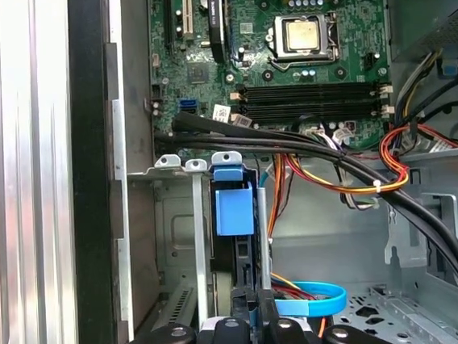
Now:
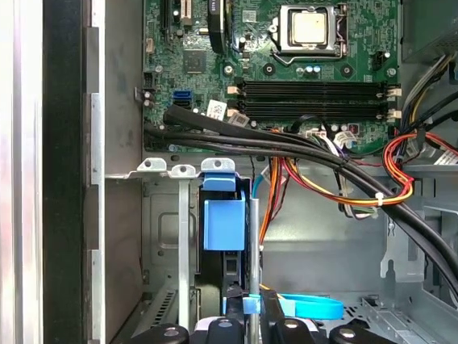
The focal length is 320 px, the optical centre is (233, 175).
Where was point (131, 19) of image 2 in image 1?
[139, 37]
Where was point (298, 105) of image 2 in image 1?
[297, 107]
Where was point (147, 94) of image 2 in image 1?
[155, 105]
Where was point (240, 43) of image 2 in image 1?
[239, 53]
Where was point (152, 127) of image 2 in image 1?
[162, 135]
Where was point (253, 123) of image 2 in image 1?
[256, 126]
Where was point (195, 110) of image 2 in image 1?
[201, 115]
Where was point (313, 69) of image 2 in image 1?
[308, 73]
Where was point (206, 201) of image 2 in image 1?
[217, 191]
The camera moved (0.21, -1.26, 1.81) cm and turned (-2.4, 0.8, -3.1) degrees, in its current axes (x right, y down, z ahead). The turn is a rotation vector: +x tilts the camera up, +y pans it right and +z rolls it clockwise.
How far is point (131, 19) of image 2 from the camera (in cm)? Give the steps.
In image 1: (139, 37)
Lens distortion: small
Corrected for the turn = (139, 37) rotated by (2.4, -0.8, 3.1) degrees = (140, 15)
Disparity in x = 140 - 131 = 9 px, too small to triangulate
Depth by eye: about 26.6 cm
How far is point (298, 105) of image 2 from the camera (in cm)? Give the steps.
In image 1: (297, 107)
Lens distortion: small
Corrected for the turn = (297, 107) rotated by (2.4, -0.8, 3.1) degrees = (297, 97)
Disparity in y = 97 - 105 = -8 px, too small to triangulate
Depth by eye: about 29.8 cm
